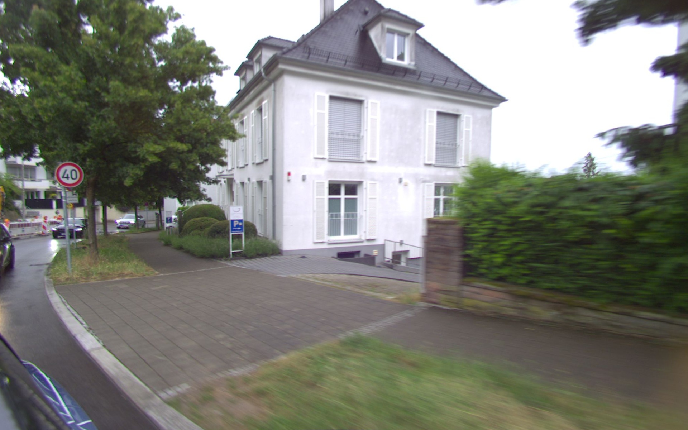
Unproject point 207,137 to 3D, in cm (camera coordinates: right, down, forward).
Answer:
(-378, -214, 1030)

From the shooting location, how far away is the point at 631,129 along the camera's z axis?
537cm

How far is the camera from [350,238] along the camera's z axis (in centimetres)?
1386

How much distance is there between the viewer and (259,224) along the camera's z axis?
51.3ft

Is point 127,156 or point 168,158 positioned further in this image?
point 127,156

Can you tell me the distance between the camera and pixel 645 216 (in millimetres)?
4092

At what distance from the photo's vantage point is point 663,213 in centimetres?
400

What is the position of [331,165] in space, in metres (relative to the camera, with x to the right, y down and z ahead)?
(-0.27, -1.72, 13.08)

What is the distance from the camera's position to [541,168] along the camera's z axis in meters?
5.16

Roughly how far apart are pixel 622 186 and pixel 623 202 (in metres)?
0.22

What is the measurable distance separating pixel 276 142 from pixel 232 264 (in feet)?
14.9

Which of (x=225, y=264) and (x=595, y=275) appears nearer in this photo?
(x=595, y=275)

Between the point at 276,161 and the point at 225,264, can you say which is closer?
the point at 225,264

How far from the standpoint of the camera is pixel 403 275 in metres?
11.8

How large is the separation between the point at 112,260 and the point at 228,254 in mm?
3366

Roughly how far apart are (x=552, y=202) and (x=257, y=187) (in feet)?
41.6

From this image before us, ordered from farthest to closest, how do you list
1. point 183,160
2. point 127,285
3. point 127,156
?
point 127,156, point 183,160, point 127,285

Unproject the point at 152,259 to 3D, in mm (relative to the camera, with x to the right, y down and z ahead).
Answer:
(-6594, 1560, 12642)

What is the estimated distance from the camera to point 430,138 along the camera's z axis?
1500cm

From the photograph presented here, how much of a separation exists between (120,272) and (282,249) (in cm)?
487

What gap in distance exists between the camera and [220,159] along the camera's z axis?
35.7 ft

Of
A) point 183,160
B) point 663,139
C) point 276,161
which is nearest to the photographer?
point 663,139

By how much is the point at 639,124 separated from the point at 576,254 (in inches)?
100
